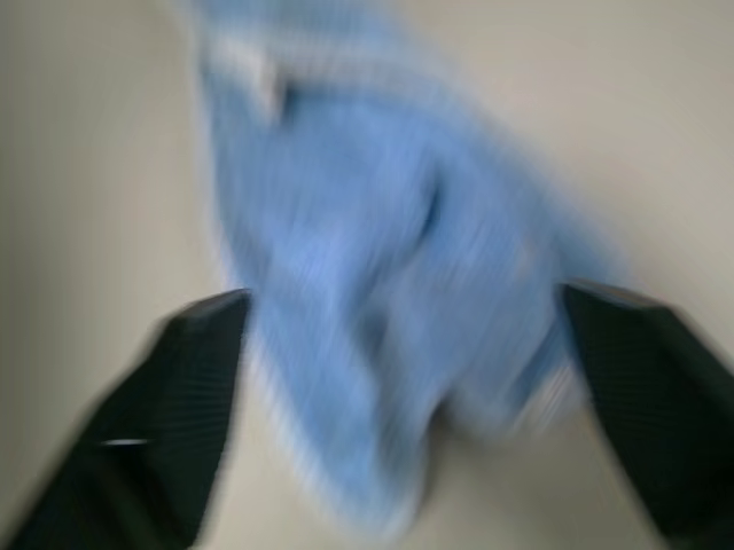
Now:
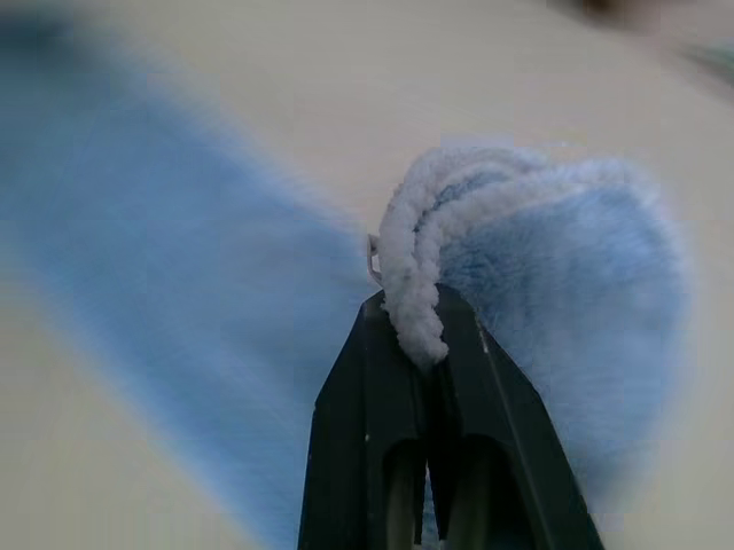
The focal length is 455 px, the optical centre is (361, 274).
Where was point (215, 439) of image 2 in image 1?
[295, 216]
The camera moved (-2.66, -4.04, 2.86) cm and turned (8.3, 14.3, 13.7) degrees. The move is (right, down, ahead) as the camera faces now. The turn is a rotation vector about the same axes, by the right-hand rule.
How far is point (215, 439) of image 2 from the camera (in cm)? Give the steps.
Same point in image 1: (295, 216)
Lens distortion: small
Without the rotation = (295, 216) rotated by (-8.3, -14.3, -13.7) degrees = (169, 313)
Parallax in y = 313 - 439 = -126 px
Pixels from centre = 313 - 274 = 39 px
Depth = (focal length × move down - pixels from centre × move ahead) / parallax = (455 × (-4.04) - 39 × 2.86) / (-126) = (-1838.2 - 111.54) / (-126) = -1949.74 / (-126) = 15.5 cm
